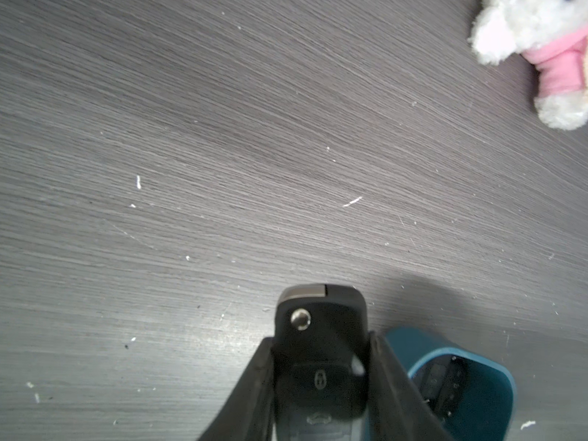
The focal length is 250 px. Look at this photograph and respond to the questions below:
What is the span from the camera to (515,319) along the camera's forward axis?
12.91 inches

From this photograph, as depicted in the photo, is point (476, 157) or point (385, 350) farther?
point (476, 157)

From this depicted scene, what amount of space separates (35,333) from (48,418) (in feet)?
0.207

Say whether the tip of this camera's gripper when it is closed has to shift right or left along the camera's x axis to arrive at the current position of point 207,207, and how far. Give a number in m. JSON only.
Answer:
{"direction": "left", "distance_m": 0.082}

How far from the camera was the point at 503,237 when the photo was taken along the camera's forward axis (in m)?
0.307

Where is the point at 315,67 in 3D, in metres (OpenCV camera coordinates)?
(0.021, -0.135, 0.226)

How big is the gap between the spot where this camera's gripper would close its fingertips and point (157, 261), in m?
0.169

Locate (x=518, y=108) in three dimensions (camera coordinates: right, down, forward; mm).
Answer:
(296, -138, 293)

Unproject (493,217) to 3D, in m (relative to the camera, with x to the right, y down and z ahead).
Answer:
(0.261, -0.004, 0.299)

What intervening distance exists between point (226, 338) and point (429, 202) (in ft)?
0.824

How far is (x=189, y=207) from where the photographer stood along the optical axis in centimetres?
21.5

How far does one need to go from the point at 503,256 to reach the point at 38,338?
484 mm

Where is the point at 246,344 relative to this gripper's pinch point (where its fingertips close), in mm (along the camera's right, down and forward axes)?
(-53, 60, 143)

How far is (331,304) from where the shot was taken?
76mm

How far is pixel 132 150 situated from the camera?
0.202 metres

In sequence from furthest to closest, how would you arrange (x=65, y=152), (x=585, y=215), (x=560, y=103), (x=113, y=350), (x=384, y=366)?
(x=585, y=215)
(x=560, y=103)
(x=113, y=350)
(x=65, y=152)
(x=384, y=366)

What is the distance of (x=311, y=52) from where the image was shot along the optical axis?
0.224 meters

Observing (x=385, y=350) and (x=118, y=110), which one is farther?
(x=118, y=110)

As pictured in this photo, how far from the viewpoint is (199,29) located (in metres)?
0.202

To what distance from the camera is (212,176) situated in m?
0.217

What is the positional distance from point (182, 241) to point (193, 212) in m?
0.025

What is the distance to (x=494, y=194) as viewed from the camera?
296 mm

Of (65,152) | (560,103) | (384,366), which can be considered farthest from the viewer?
(560,103)

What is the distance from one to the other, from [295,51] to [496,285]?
36.6 cm

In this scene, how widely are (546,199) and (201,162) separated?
1.495 feet

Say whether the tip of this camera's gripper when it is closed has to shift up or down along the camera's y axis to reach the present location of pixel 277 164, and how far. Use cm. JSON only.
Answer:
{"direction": "up", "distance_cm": 9.7}

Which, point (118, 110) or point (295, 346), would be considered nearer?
point (295, 346)
